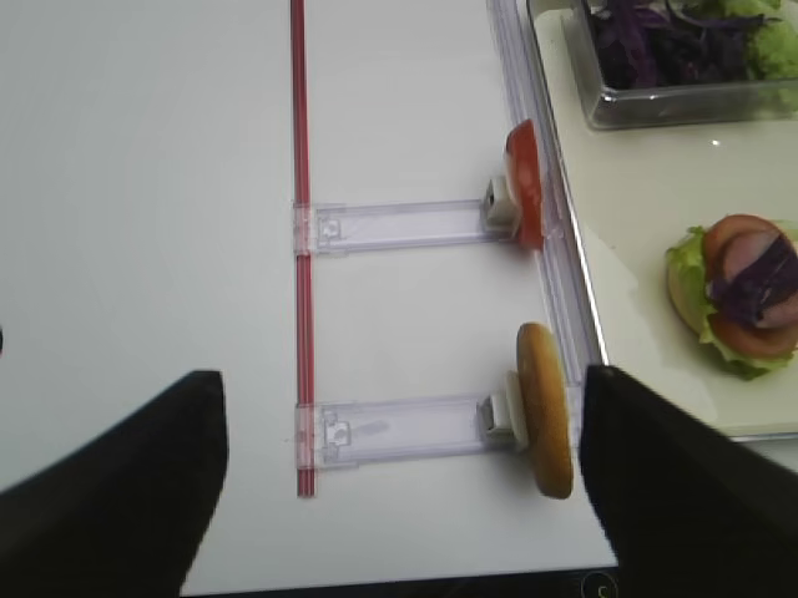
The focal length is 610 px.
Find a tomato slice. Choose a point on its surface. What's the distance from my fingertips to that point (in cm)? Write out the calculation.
Where the fingertips would meet: pixel (405, 411), depth ≈ 12.1 cm
Tomato slice: pixel (521, 146), depth ≈ 38.6 cm
Forward = object depth - fingertip depth = 38.6 - 12.1 = 26.5 cm
Right of the fingertips ≈ 7.6 cm
Down from the fingertips ≈ -10.6 cm
Distance = sqrt(forward^2 + right^2 + down^2) = sqrt(26.5^2 + 7.6^2 + (-10.6)^2) = 29.5 cm
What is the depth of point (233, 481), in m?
0.363
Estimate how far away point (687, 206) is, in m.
0.435
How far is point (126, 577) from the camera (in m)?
0.080
